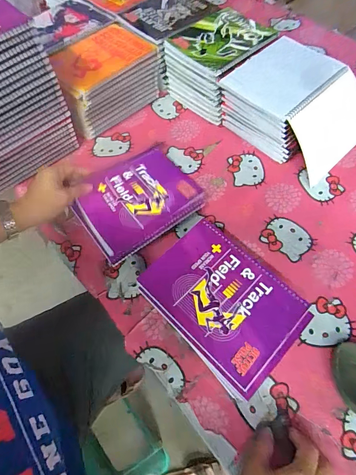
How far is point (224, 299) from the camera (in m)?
0.42
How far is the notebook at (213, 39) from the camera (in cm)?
64.4
